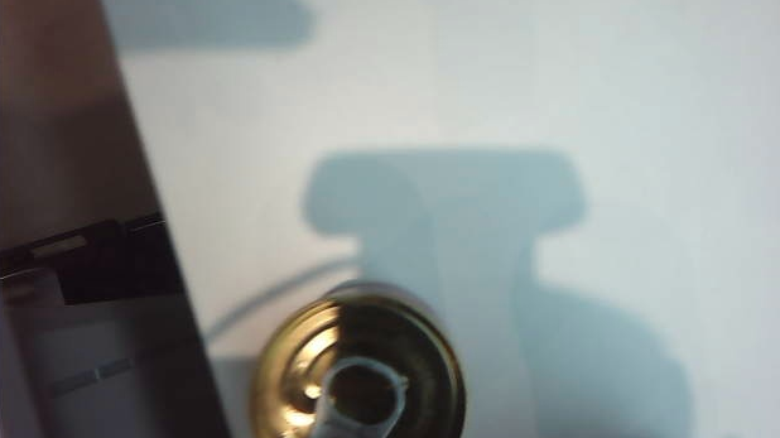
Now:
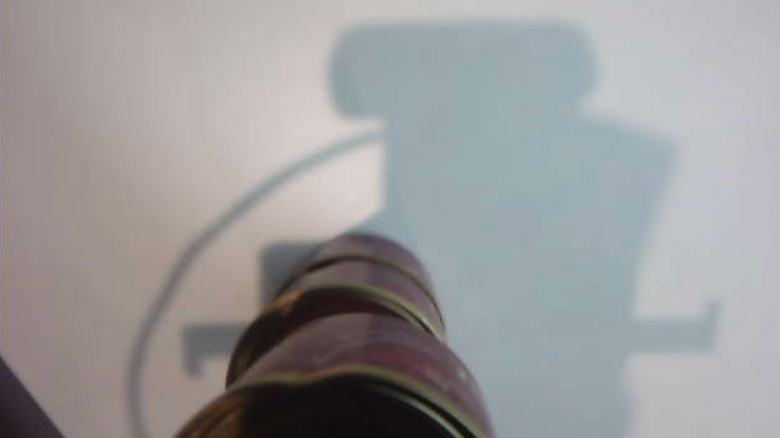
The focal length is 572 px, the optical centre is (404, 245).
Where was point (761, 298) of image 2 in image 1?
out of view
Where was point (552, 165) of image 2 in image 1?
out of view
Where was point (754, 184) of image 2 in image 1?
out of view
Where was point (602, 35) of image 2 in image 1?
out of view
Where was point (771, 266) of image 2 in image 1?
out of view
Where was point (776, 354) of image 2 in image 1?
out of view
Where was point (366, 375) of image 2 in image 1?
on the gripper
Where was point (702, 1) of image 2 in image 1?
out of view
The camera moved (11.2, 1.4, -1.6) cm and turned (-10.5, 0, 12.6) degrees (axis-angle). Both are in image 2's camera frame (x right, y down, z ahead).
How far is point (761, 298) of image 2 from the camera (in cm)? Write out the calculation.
Same point in image 1: out of view, so can't triangulate
Depth by eye ~ 20.6 cm
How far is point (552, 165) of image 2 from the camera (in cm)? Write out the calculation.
Same point in image 1: out of view, so can't triangulate
Depth by eye ~ 19.6 cm
